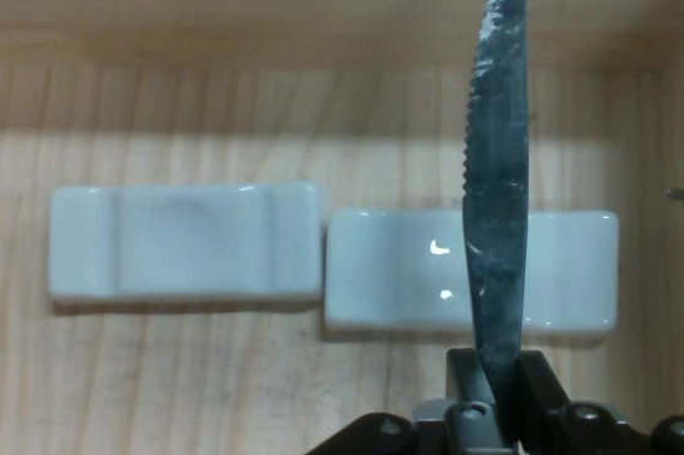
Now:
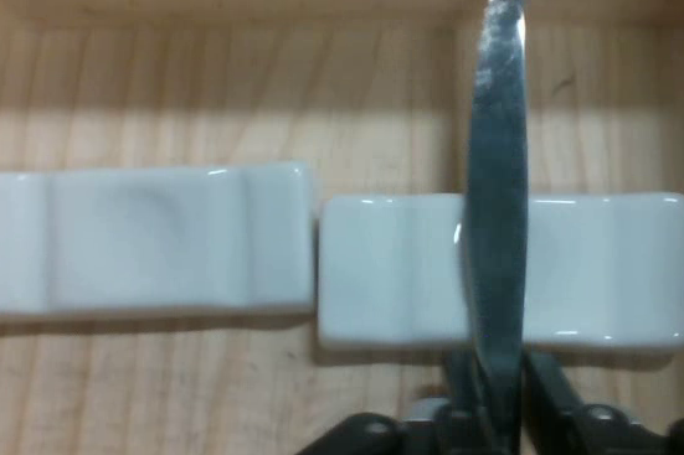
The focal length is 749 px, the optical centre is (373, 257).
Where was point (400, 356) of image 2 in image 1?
[390, 337]
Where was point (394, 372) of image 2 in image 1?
[384, 349]
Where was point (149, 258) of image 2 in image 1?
[193, 256]
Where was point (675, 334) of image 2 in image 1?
[605, 321]
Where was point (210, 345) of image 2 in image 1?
[240, 324]
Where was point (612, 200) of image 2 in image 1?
[559, 216]
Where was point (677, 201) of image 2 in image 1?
[609, 218]
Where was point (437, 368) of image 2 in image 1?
[420, 348]
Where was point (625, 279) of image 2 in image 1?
[565, 278]
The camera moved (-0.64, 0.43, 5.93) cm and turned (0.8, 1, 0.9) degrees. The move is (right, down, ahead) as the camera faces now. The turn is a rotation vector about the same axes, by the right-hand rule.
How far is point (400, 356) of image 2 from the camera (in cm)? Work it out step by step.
In image 1: (390, 337)
Lens distortion: small
With the camera's turn undone = (390, 337) rotated by (-0.8, -1, -0.9) degrees = (378, 347)
Parallax in x = 378 − 400 = -22 px
Pixels from centre = 378 − 373 = 5 px
Depth = (focal length × move right − pixels from centre × move ahead) ÷ parallax = (749 × (-0.64) − 5 × 5.93) ÷ (-22) = (-479.36 − 29.65) ÷ (-22) = -509.01 ÷ (-22) = 23.1 cm
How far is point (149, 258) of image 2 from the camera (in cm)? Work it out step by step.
In image 1: (193, 256)
Lens distortion: small
With the camera's turn undone = (193, 256) rotated by (-0.8, -1, -0.9) degrees = (179, 269)
Parallax in x = 179 − 149 = 30 px
Pixels from centre = 179 − 373 = -194 px
Depth = (focal length × move right − pixels from centre × move ahead) ÷ parallax = (749 × (-0.64) − (-194) × 5.93) ÷ 30 = (-479.36 − (-1150.42)) ÷ 30 = 671.06 ÷ 30 = 22.4 cm
